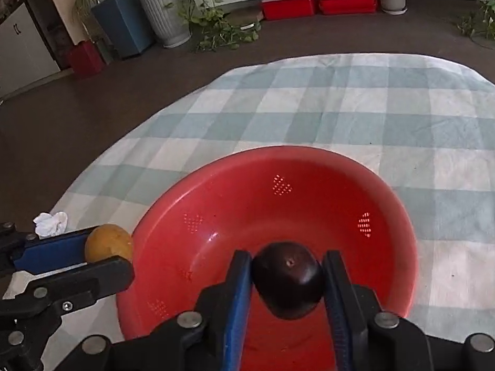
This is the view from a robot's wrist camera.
The dark purple fruit measures 23 millimetres across.
Seen from the camera, the red basket at <317, 198> lies at a depth of 253 millimetres.
